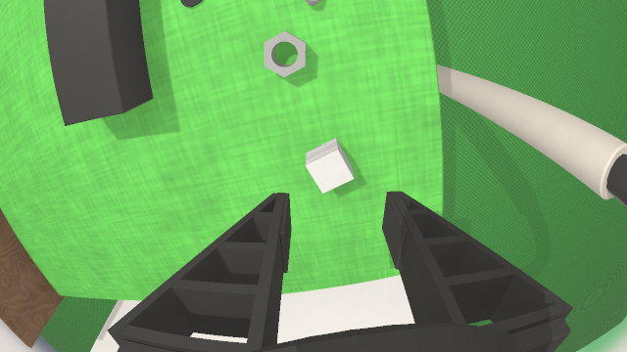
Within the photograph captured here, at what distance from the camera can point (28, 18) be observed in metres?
0.184

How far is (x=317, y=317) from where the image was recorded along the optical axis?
484 mm

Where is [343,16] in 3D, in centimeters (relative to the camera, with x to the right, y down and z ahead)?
(2.4, -12.9, 21.0)

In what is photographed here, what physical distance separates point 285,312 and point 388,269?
0.269m

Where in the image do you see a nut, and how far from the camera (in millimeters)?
(269, 54), 209 millimeters

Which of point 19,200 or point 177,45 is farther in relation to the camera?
point 19,200

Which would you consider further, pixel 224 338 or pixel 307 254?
pixel 224 338

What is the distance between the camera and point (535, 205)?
4.209 ft

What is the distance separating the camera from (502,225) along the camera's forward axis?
133.7 centimetres

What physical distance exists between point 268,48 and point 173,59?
0.300ft

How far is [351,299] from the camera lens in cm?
50.4

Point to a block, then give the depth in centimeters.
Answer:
(328, 165), 23.8 centimeters

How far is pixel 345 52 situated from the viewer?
8.81 inches

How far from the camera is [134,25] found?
0.643 feet

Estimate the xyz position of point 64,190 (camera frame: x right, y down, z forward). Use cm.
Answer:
(-33.3, 1.9, 28.8)

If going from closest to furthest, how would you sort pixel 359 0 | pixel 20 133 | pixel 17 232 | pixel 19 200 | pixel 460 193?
pixel 359 0
pixel 20 133
pixel 19 200
pixel 17 232
pixel 460 193

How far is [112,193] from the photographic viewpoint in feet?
0.946

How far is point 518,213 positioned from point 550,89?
68.3cm

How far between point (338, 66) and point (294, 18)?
0.055m

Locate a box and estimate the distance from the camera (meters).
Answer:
(96, 57), 0.171 meters
